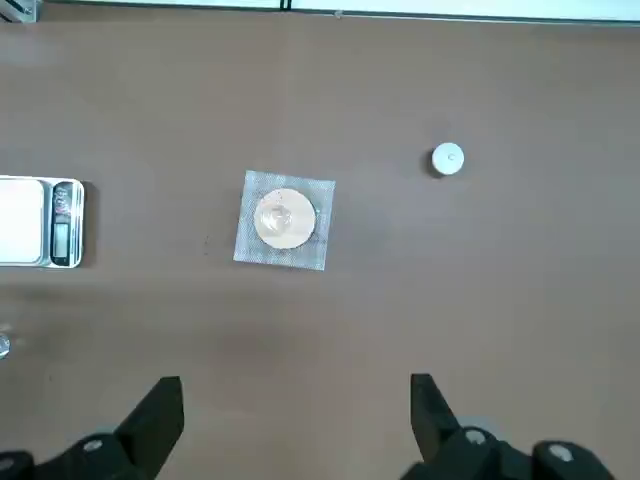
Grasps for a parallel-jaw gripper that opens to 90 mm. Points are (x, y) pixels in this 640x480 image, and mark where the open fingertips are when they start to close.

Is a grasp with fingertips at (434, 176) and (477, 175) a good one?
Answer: No

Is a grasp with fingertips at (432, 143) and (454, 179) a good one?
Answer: Yes

